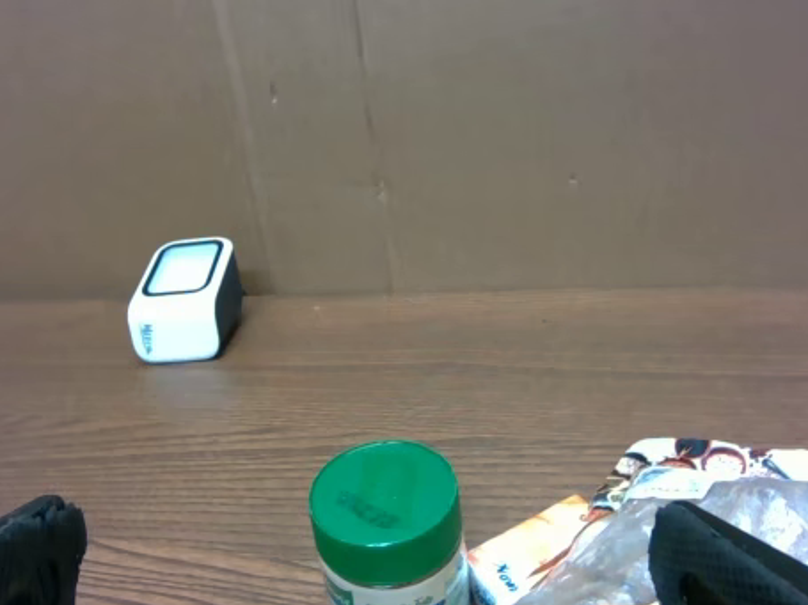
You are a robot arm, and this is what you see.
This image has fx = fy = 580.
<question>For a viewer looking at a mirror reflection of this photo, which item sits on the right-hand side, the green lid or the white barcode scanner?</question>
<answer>the white barcode scanner</answer>
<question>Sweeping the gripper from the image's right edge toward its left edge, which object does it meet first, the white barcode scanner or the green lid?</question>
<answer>the green lid</answer>
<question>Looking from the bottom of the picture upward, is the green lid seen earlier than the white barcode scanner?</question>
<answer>yes</answer>
